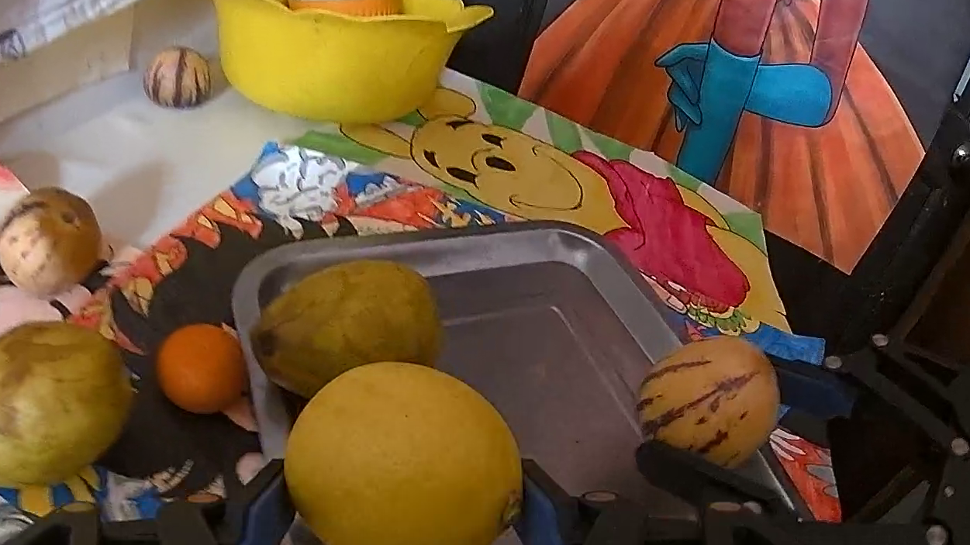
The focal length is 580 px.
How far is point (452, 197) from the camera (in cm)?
32.5
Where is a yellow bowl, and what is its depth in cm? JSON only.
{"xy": [335, 55], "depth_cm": 33.6}
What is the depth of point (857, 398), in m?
0.156
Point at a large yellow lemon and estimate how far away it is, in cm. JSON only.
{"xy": [402, 466], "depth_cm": 12.2}
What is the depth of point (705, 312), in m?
0.302
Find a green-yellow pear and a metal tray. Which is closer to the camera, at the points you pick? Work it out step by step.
Green-yellow pear: pixel (346, 326), depth ≈ 18.8 cm
Metal tray: pixel (552, 330), depth ≈ 27.1 cm
Comparison: 18.8 < 27.1
Closer: green-yellow pear
